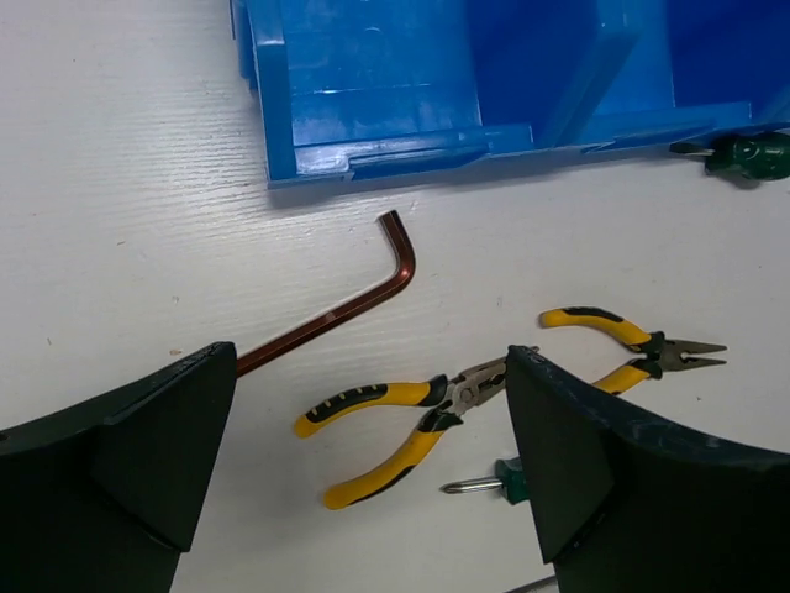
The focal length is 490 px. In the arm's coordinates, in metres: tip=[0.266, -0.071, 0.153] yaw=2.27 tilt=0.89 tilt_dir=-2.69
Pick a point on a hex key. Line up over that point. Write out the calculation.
Hex key: at (390, 287)
Going straight down, the gripper lands at: (309, 322)
Gap right in the image ~ 0.049 m
Gap up in the image ~ 0.021 m
Image right, in the arm's axes = (cos(yaw), sin(yaw)) = (cos(2.27), sin(2.27)) = (-0.644, 0.765)
Image up, in the arm's axes = (-sin(yaw), cos(yaw)) = (-0.765, -0.644)
Move = gap right * image right + gap up * image up = 0.049 * (-0.644, 0.765) + 0.021 * (-0.765, -0.644) = (-0.048, 0.024) m
Goal = tip + move = (0.266, -0.071) + (-0.048, 0.024) = (0.218, -0.047) m
Distance to move = sqrt((-0.048)**2 + 0.024**2) = 0.054 m
Lined up before moving (within 0.02 m)? 0.054 >= 0.02, so no
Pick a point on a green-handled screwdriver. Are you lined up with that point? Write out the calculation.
Green-handled screwdriver: at (509, 478)
Going straight down, the gripper lands at: (309, 322)
Gap right in the image ~ 0.125 m
Gap up in the image ~ -0.102 m
Image right, in the arm's axes = (cos(yaw), sin(yaw)) = (cos(2.27), sin(2.27)) = (-0.644, 0.765)
Image up, in the arm's axes = (-sin(yaw), cos(yaw)) = (-0.765, -0.644)
Move = gap right * image right + gap up * image up = 0.125 * (-0.644, 0.765) + (-0.102) * (-0.765, -0.644) = (-0.002, 0.161) m
Goal = tip + move = (0.266, -0.071) + (-0.002, 0.161) = (0.264, 0.090) m
Distance to move = sqrt((-0.002)**2 + 0.161**2) = 0.161 m
Lined up (within 0.02 m)? 0.161 >= 0.02, so no
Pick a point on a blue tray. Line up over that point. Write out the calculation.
Blue tray: at (374, 87)
Going straight down, the gripper lands at: (309, 322)
Gap right in the image ~ 0.037 m
Gap up in the image ~ 0.139 m
Image right, in the arm's axes = (cos(yaw), sin(yaw)) = (cos(2.27), sin(2.27)) = (-0.644, 0.765)
Image up, in the arm's axes = (-sin(yaw), cos(yaw)) = (-0.765, -0.644)
Move = gap right * image right + gap up * image up = 0.037 * (-0.644, 0.765) + 0.139 * (-0.765, -0.644) = (-0.130, -0.061) m
Goal = tip + move = (0.266, -0.071) + (-0.130, -0.061) = (0.136, -0.132) m
Distance to move = sqrt((-0.130)**2 + (-0.061)**2) = 0.144 m
Lined up before moving (within 0.02 m)? 0.144 >= 0.02, so no
